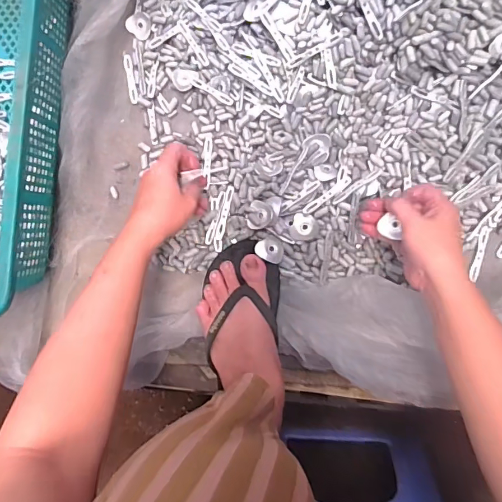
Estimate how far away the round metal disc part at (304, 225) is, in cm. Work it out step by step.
Edges: (288, 228), (319, 228)
True span ≈ 3.9 cm
Apparent span = 319 - 288 = 31 px
Focal length ≈ 430 px
Depth = focal length * true span / apparent span = 430 * 3.9 / 31 = 54.1 cm
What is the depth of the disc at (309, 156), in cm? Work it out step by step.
Edges: (313, 134), (282, 196)
True span ≈ 8.6 cm
Apparent span = sqrt((313 - 282)^2 + (196 - 134)^2) = 69 px
Depth = focal length * true span / apparent span = 430 * 8.6 / 69 = 53.6 cm
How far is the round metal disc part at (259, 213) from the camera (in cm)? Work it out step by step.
Edges: (259, 200), (259, 230)
True span ≈ 3.8 cm
Apparent span = 230 - 200 = 30 px
Depth = focal length * true span / apparent span = 430 * 3.8 / 30 = 54.5 cm
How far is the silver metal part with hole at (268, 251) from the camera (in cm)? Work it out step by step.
Edges: (254, 251), (283, 251)
True span ≈ 3.7 cm
Apparent span = 283 - 254 = 29 px
Depth = focal length * true span / apparent span = 430 * 3.7 / 29 = 54.9 cm
